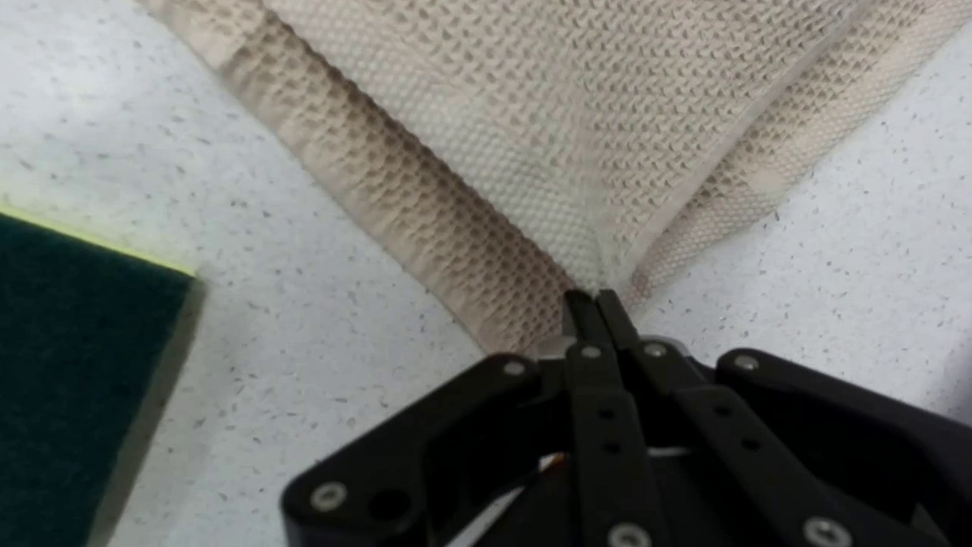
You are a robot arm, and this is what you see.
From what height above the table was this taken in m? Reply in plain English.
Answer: The lens's height over the table is 0.179 metres.
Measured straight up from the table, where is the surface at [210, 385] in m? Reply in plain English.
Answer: Relative to the table, the height of the surface at [210, 385] is 0.000 metres.
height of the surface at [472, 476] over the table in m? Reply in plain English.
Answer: Relative to the table, the height of the surface at [472, 476] is 0.091 metres.
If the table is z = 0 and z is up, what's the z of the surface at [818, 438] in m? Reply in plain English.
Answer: The surface at [818, 438] is 0.108 metres above the table.
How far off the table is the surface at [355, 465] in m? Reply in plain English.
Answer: Measured up from the table, the surface at [355, 465] is at 0.101 metres.
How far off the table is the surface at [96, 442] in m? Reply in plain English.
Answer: The surface at [96, 442] is 0.020 metres above the table.
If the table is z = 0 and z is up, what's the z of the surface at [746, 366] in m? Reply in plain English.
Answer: Relative to the table, the height of the surface at [746, 366] is 0.092 metres.
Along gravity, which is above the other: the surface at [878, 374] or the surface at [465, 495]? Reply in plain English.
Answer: The one that's higher is the surface at [465, 495].
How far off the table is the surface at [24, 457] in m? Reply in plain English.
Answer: Measured up from the table, the surface at [24, 457] is at 0.021 metres.
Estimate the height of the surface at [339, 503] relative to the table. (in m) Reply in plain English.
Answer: Relative to the table, the height of the surface at [339, 503] is 0.108 metres.
